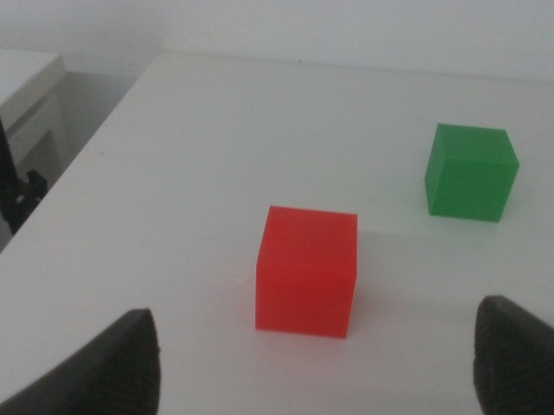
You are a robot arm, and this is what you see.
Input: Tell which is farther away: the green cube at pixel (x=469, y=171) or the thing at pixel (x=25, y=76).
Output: the thing at pixel (x=25, y=76)
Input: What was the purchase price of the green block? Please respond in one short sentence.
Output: The price of the green block cannot be determined from the photo.
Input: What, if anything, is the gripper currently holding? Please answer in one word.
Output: Nothing
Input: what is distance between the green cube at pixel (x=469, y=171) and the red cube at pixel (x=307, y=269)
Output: 6.0 in
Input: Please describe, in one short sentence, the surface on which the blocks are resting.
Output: The blocks are resting on a plain, smooth, whitish surface.
